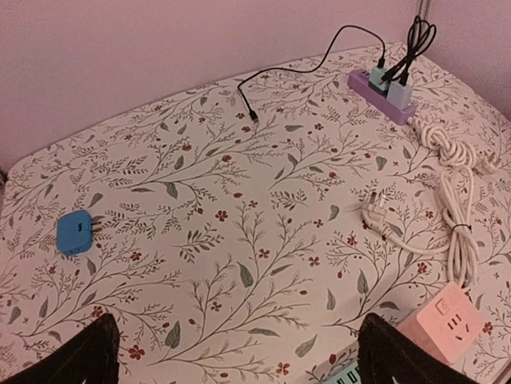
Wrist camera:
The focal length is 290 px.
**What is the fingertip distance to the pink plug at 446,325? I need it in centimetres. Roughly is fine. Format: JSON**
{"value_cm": 22}

